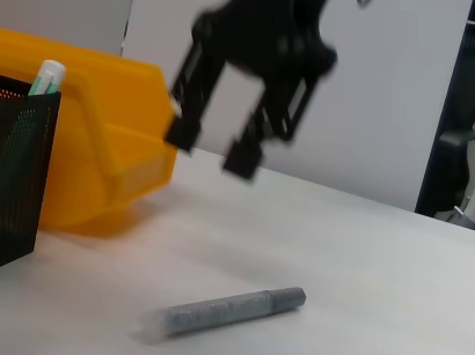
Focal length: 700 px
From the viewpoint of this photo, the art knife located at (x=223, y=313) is 415 millimeters away.
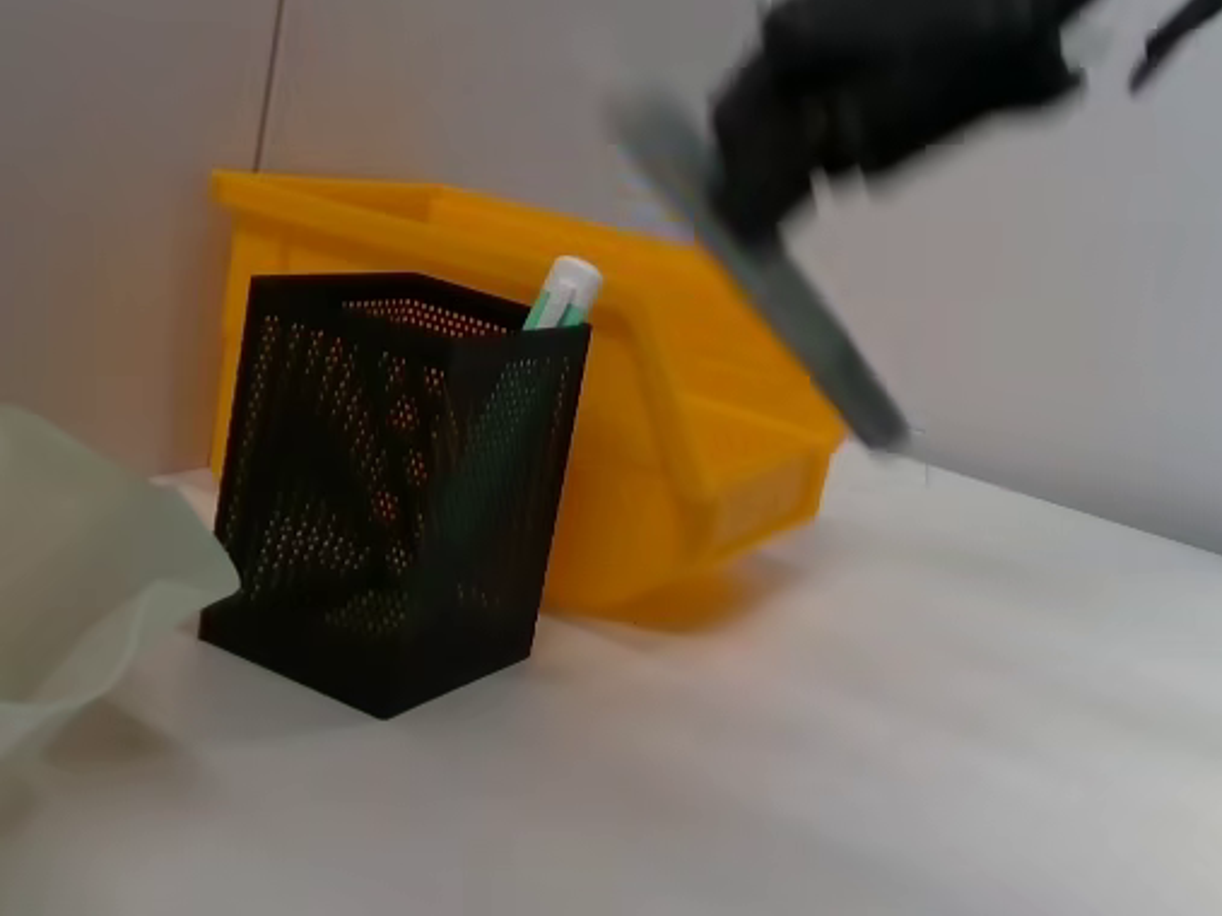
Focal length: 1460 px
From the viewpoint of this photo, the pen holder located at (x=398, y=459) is 400 millimeters away.
